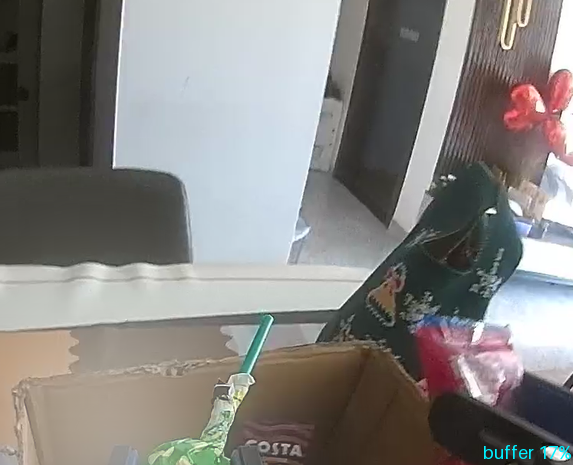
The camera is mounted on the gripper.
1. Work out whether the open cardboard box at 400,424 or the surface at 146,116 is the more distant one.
The surface at 146,116.
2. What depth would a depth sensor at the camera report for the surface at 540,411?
Approximately 0.147 meters.
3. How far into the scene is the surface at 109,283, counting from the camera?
Approximately 0.563 meters.
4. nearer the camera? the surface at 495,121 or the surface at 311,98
The surface at 311,98.
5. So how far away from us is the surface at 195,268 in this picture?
Approximately 0.645 meters.
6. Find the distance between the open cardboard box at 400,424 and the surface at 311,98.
Approximately 1.228 meters.
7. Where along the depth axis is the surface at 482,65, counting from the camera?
Approximately 2.307 meters.
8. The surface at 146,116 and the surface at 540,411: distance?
Approximately 1.259 meters.
